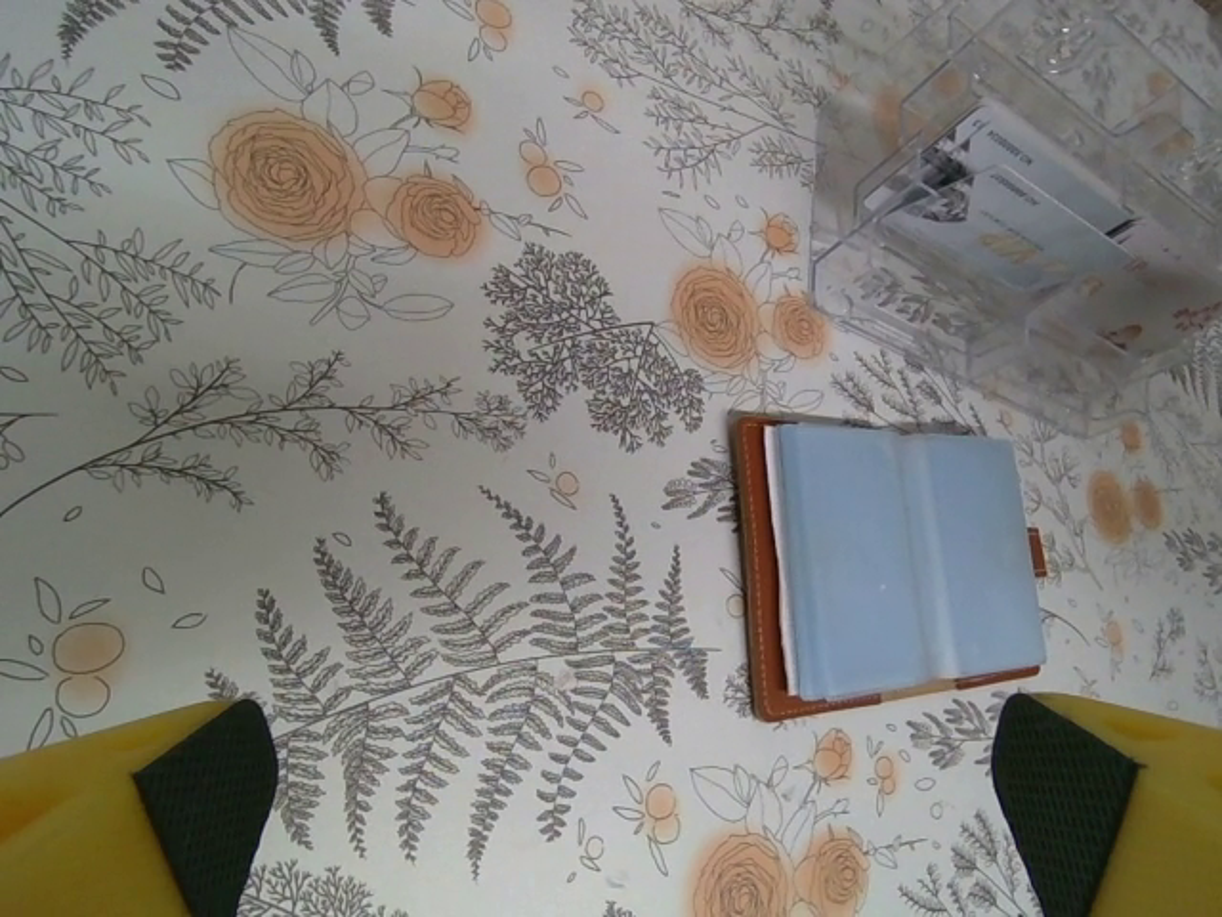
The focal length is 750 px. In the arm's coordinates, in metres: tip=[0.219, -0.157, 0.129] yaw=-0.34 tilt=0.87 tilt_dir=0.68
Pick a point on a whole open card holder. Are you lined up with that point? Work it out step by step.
Whole open card holder: at (898, 564)
Spot straight below the gripper: (390, 698)
Error right in the picture ≈ 0.181 m
Error up in the picture ≈ 0.042 m
Picture right, in the arm's axes = (cos(yaw), sin(yaw)) = (cos(-0.34), sin(-0.34)) = (0.943, -0.333)
Picture up, in the arm's axes = (-sin(yaw), cos(yaw)) = (0.333, 0.943)
Move = error right × picture right + error up × picture up = 0.181 × (0.943, -0.333) + 0.042 × (0.333, 0.943) = (0.185, -0.021) m
Target = tip + move = (0.219, -0.157) + (0.185, -0.021) = (0.404, -0.178) m
Length of the move = √(0.185² + (-0.021)²) = 0.186 m
Lined up (within 0.02 m)? 0.186 ≥ 0.02, so no
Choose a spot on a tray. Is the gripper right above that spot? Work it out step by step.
Tray: at (1148, 335)
Spot straight below the gripper: (390, 698)
Error right in the picture ≈ 0.315 m
Error up in the picture ≈ 0.147 m
Picture right, in the arm's axes = (cos(yaw), sin(yaw)) = (cos(-0.34), sin(-0.34)) = (0.943, -0.333)
Picture up, in the arm's axes = (-sin(yaw), cos(yaw)) = (0.333, 0.943)
Move = error right × picture right + error up × picture up = 0.315 × (0.943, -0.333) + 0.147 × (0.333, 0.943) = (0.346, 0.034) m
Target = tip + move = (0.219, -0.157) + (0.346, 0.034) = (0.565, -0.123) m
Length of the move = √(0.346² + 0.034²) = 0.348 m
Lined up (within 0.02 m)? 0.348 ≥ 0.02, so no
